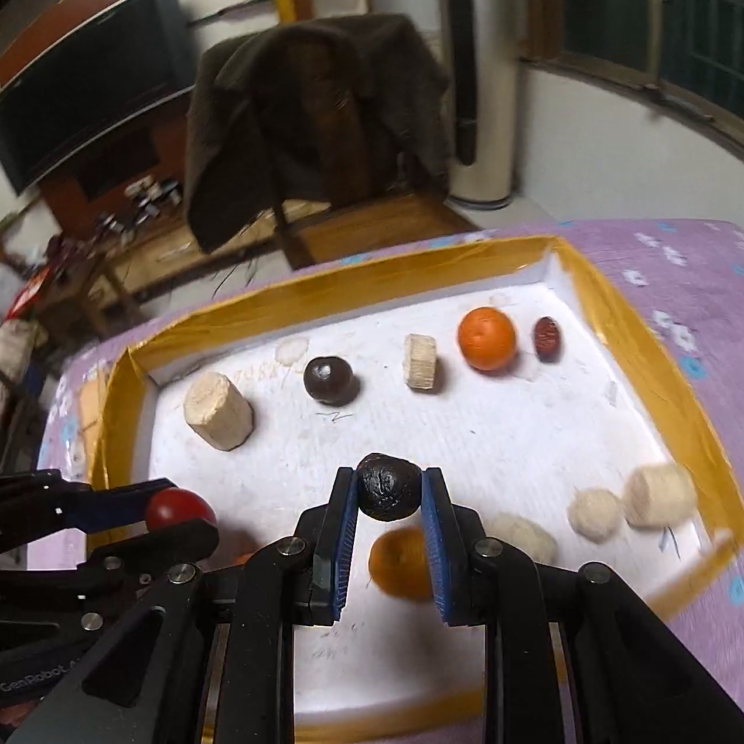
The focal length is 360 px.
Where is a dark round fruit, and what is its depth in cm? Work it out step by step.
Pixel: (330, 379)
Edges: (331, 356), (331, 406)
Size in the image = 406 − 356 = 50 px
Physical size ≈ 2.7 cm
Distance from the camera = focal length × physical size ÷ size in the image = 360 × 2.7 ÷ 50 = 19.4 cm
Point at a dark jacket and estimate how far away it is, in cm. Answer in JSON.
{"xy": [306, 112], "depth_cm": 62.1}
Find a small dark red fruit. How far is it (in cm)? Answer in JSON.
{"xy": [548, 340], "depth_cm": 19.7}
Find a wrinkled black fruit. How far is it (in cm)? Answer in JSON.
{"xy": [389, 485], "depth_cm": 11.6}
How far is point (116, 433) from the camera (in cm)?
16.8
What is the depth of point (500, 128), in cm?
131.8
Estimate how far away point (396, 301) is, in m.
0.232
